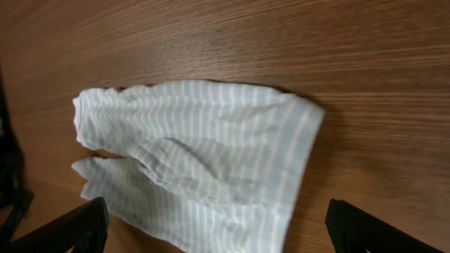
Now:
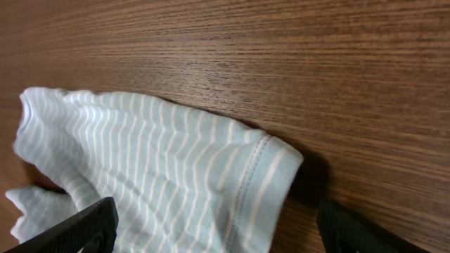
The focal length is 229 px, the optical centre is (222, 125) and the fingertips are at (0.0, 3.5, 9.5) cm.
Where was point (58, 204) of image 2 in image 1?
[117, 166]
